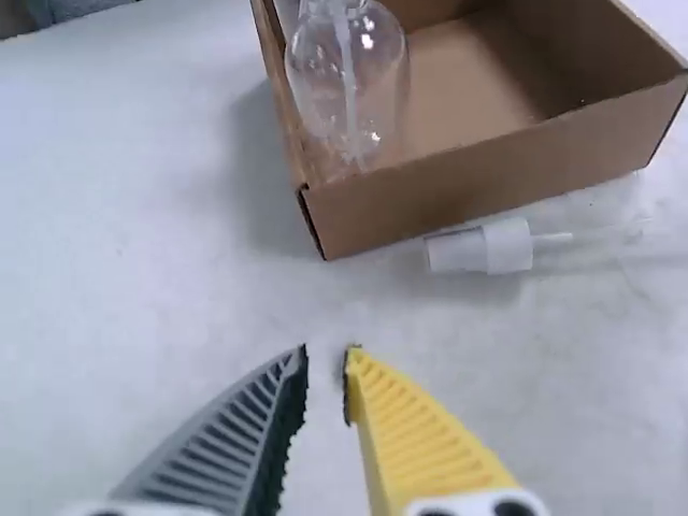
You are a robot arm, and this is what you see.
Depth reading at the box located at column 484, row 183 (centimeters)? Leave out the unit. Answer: 20.6
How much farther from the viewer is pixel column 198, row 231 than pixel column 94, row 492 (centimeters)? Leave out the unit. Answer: 6.8
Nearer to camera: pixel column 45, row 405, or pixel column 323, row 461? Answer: pixel column 323, row 461
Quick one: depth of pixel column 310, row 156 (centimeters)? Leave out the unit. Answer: 19.8
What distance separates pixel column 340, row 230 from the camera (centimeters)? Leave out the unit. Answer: 21.3
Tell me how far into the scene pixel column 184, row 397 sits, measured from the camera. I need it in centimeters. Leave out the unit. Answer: 19.9
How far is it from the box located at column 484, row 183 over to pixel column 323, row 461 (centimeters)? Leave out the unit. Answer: 12.9
